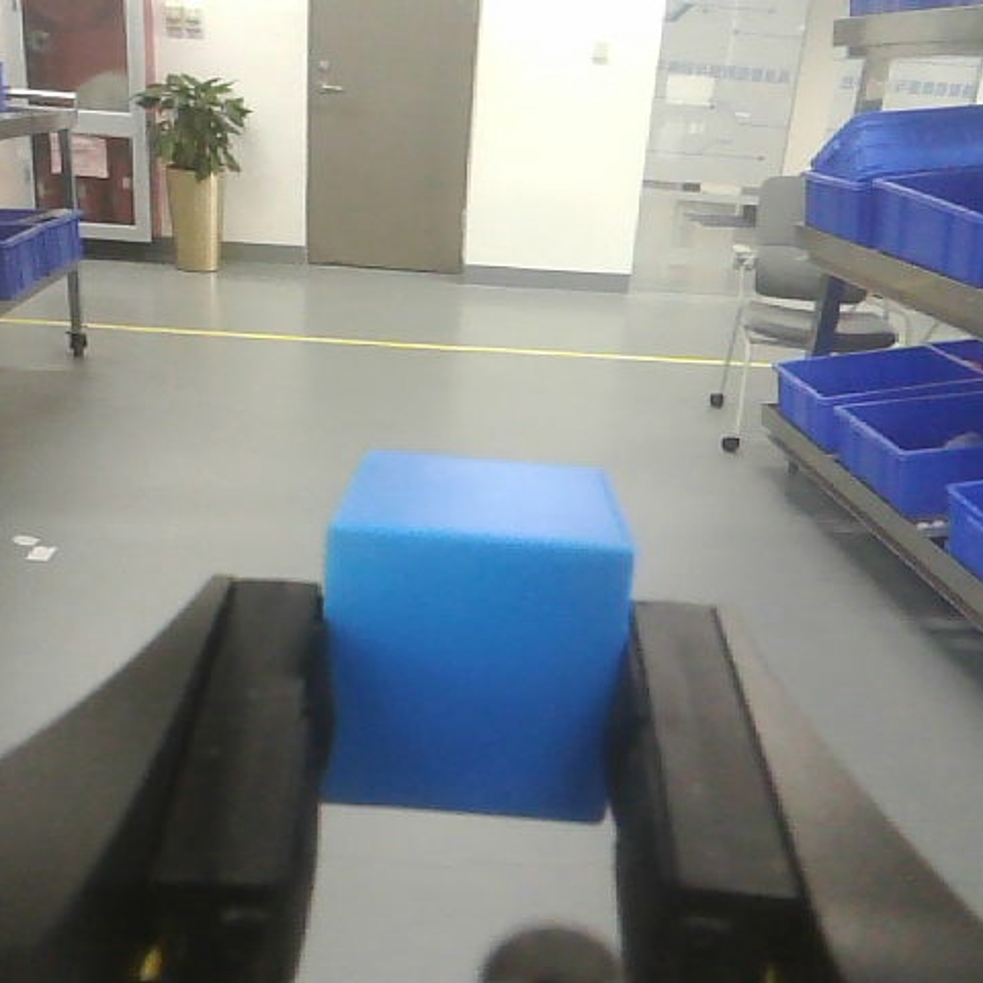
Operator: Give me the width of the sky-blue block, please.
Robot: 3.1cm.
